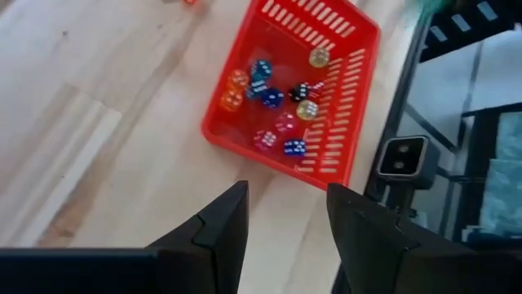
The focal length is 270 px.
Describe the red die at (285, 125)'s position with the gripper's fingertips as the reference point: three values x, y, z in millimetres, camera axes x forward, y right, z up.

(115, 9, 39)

